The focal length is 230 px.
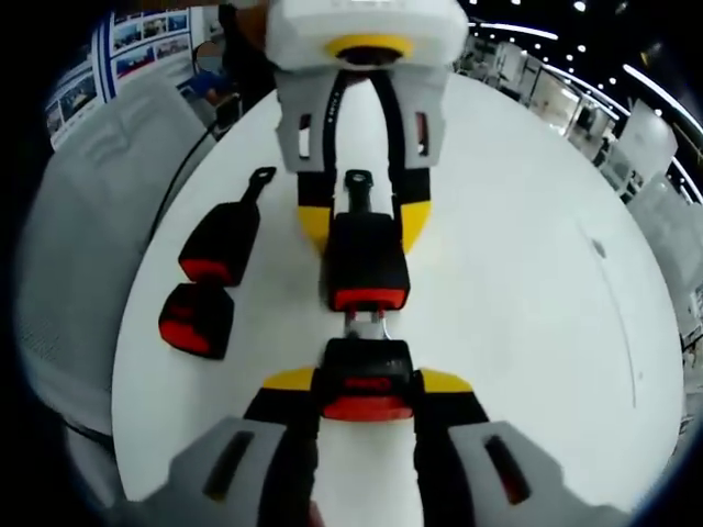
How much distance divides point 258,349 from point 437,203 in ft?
0.68

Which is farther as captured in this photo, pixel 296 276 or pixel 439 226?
pixel 439 226

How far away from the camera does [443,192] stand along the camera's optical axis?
9.13 inches

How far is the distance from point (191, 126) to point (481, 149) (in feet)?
1.57

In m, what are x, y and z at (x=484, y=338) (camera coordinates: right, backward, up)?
(0.092, -0.147, -0.051)

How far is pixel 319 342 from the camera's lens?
142 mm

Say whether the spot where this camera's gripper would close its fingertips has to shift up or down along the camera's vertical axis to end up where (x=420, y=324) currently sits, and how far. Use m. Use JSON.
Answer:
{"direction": "up", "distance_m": 0.024}

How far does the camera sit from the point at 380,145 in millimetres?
281

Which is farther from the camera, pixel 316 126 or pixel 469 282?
pixel 469 282

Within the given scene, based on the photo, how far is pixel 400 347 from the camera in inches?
4.68

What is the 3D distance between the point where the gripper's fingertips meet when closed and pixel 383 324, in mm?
33

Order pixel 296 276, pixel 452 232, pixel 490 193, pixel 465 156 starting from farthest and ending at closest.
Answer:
pixel 465 156 > pixel 490 193 > pixel 452 232 > pixel 296 276

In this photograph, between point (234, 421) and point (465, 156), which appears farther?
point (465, 156)

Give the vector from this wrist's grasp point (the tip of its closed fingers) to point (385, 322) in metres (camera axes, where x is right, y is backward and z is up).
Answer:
(0.014, -0.026, 0.026)

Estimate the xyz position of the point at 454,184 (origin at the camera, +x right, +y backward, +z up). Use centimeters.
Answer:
(11.2, -24.3, 9.8)

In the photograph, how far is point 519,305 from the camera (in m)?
0.16

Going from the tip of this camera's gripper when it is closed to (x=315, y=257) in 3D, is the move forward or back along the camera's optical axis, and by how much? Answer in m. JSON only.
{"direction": "forward", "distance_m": 0.051}

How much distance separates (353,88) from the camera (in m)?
0.47

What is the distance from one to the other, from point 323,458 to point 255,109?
1.884 ft

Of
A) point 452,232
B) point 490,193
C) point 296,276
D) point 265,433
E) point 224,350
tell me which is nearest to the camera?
point 265,433

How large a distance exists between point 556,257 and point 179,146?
523 millimetres

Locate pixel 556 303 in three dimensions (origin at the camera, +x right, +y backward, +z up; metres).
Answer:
(0.193, -0.164, -0.034)

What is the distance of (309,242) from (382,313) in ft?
0.28

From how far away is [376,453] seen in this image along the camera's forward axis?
105mm

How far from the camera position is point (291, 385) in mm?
84

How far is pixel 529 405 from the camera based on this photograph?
4.56 inches

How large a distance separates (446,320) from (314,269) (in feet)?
0.34
